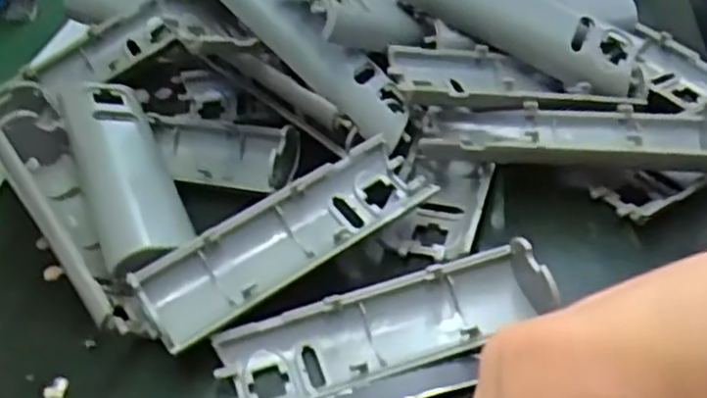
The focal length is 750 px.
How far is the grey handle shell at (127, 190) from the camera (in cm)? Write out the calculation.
Endpoints: (75, 82), (148, 262)
True span ~ 7.3 cm
Apparent span = sqrt((148 - 75)**2 + (262 - 82)**2) = 194 px
Distance = focal length * true span / apparent span = 750 * 7.3 / 194 = 28.2 cm
